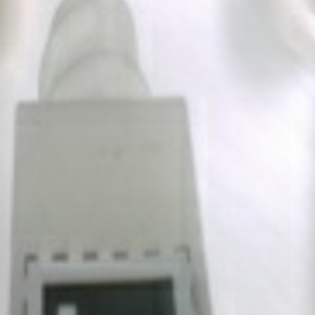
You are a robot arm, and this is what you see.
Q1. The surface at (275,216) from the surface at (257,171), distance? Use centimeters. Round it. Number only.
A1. 1

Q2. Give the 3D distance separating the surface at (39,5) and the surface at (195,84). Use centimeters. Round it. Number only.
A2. 6

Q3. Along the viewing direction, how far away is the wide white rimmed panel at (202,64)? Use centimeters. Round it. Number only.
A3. 20

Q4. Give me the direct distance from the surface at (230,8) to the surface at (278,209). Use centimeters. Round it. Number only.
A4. 4

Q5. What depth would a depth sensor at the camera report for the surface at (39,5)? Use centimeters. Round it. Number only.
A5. 19

